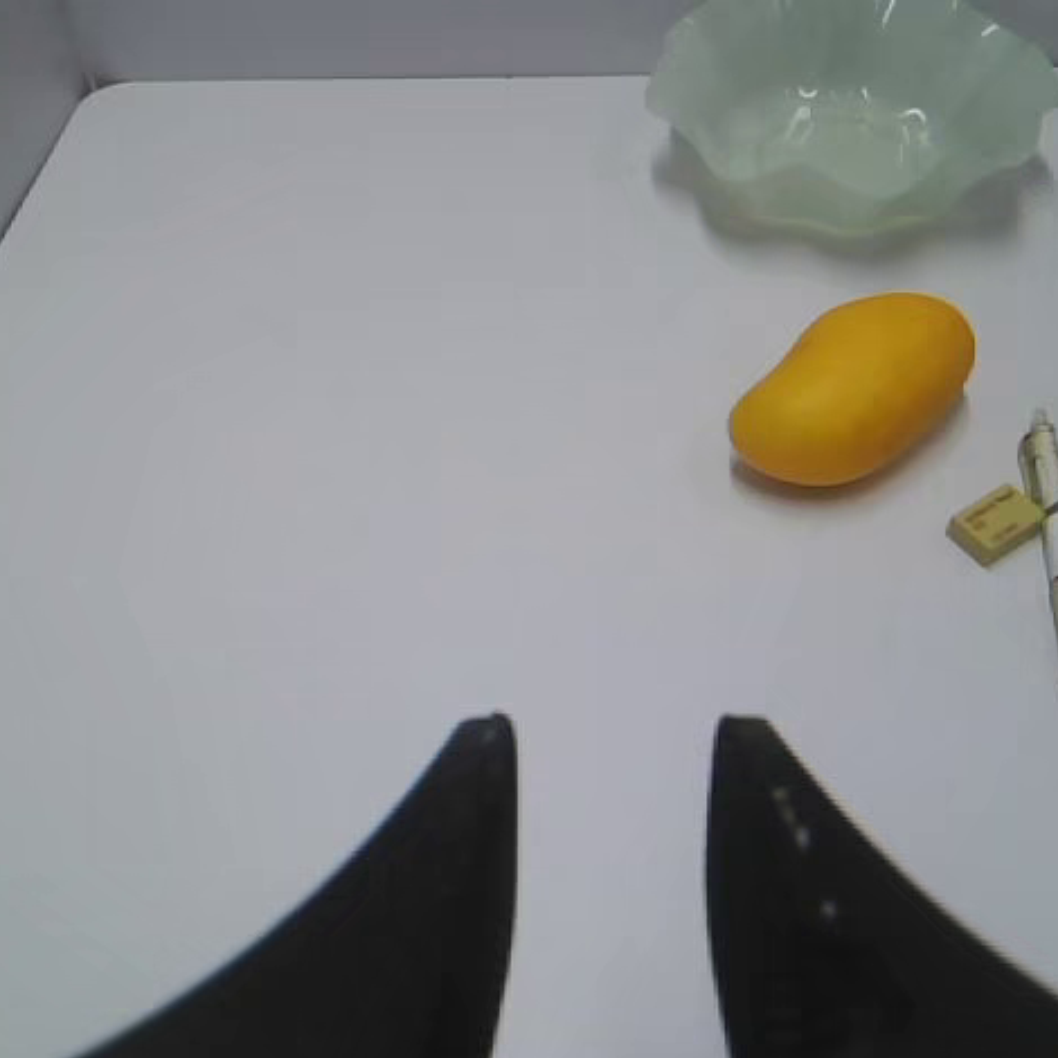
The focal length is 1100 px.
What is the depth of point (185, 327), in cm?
53.7
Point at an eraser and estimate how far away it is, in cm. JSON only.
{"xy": [993, 527], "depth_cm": 43.2}
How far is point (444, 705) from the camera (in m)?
0.396
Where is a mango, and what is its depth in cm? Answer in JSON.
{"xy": [879, 370], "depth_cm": 43.6}
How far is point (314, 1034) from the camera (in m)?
0.065
